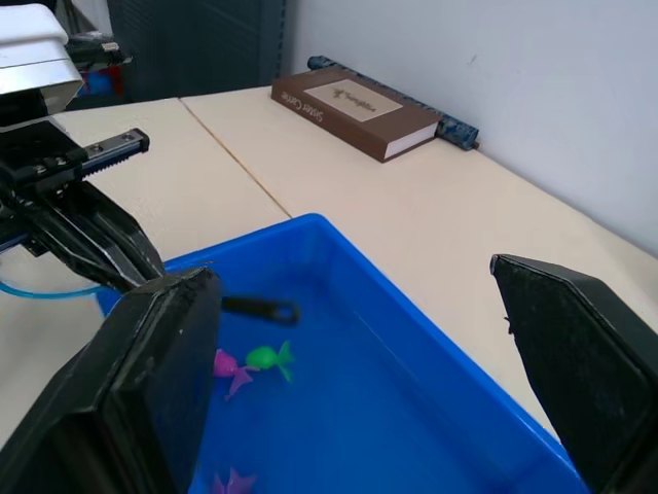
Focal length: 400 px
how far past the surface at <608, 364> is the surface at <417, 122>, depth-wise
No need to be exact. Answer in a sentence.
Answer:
From the viewpoint, the surface at <417, 122> is farther than the surface at <608, 364> by approximately 613 mm.
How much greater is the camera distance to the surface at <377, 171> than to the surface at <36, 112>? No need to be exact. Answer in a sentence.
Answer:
The depth of the surface at <377, 171> exceeds that of the surface at <36, 112> by 421 mm.
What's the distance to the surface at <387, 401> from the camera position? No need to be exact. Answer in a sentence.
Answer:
From where the picture was taken, the surface at <387, 401> is about 307 mm away.
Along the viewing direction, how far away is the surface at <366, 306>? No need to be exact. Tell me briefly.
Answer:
The surface at <366, 306> sits 334 mm from the camera.
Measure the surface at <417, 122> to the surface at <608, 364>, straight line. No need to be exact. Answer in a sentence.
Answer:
The surface at <608, 364> lies at a distance from the surface at <417, 122> of about 661 mm.
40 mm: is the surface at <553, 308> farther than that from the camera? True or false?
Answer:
true
